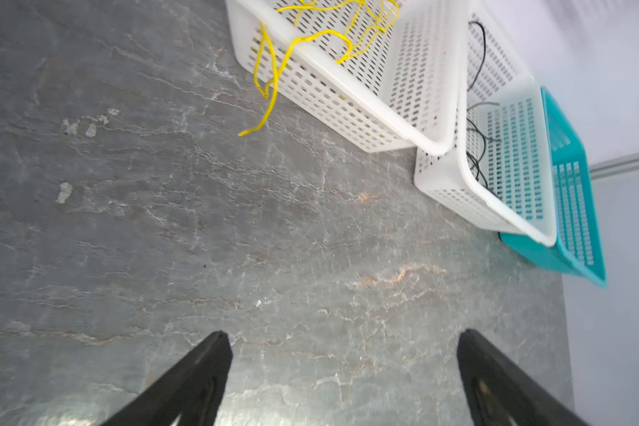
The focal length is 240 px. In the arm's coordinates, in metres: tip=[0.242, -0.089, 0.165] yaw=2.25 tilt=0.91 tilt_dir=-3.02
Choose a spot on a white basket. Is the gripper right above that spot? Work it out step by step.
White basket: at (407, 77)
Going straight down, the gripper lands at: (241, 310)
Gap right in the picture ≈ 0.189 m
Gap up in the picture ≈ 0.290 m
Picture right, in the arm's axes = (cos(yaw), sin(yaw)) = (cos(2.25), sin(2.25)) = (-0.628, 0.778)
Picture up, in the arm's axes = (-sin(yaw), cos(yaw)) = (-0.778, -0.628)
Move = gap right * picture right + gap up * picture up = 0.189 * (-0.628, 0.778) + 0.290 * (-0.778, -0.628) = (-0.344, -0.035) m
Target = tip + move = (0.242, -0.089) + (-0.344, -0.035) = (-0.102, -0.124) m
Distance to move = sqrt((-0.344)^2 + (-0.035)^2) = 0.346 m
Lined up (within 0.02 m)? 0.346 >= 0.02, so no
